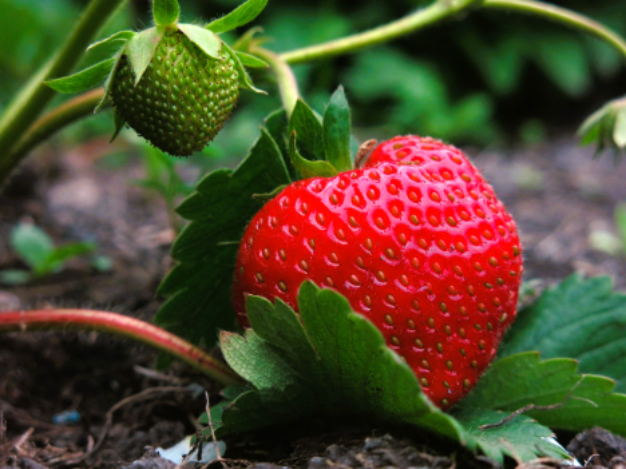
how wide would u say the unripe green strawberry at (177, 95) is 0.7 inches.
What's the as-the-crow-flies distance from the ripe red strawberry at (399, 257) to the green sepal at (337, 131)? 0.9 inches.
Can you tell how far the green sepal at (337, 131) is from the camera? 5.8 inches.
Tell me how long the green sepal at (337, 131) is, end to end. 0.5 inches.
